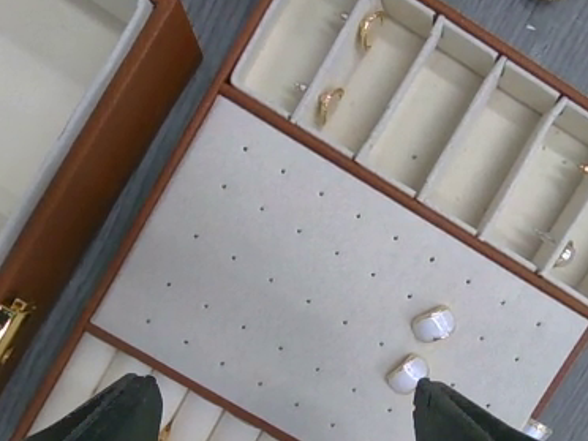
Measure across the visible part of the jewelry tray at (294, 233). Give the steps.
True size ≈ 14.9 cm
Edges: (157, 187), (522, 425)
Size in pixels = √((522 - 157)² + (425 - 187)²) = 436 px
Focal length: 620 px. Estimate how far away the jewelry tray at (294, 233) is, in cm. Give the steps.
Depth = focal length × true size / size in pixels = 620 × 14.9 / 436 = 21.2 cm
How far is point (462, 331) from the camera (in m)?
0.212
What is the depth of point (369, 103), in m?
0.220
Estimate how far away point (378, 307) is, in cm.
21.1
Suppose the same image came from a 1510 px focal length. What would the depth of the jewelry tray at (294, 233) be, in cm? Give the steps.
Depth = focal length × true size / size in pixels = 1510 × 14.9 / 436 = 51.6 cm
